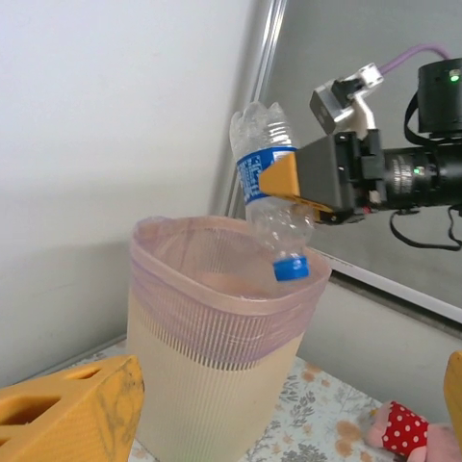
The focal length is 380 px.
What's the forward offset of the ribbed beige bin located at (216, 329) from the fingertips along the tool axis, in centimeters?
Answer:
26.6 centimeters
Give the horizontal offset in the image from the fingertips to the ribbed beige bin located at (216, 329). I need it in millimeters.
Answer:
left by 83 millimeters
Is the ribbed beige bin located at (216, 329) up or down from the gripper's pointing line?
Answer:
down
